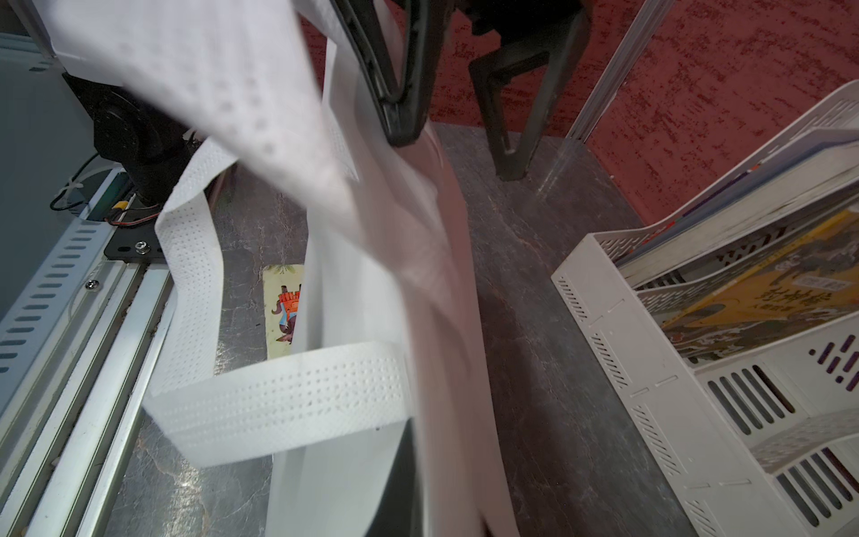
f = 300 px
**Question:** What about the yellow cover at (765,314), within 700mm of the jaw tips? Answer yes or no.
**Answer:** Yes

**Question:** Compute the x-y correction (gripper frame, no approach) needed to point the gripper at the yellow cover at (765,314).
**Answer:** Right by 345mm and down by 92mm

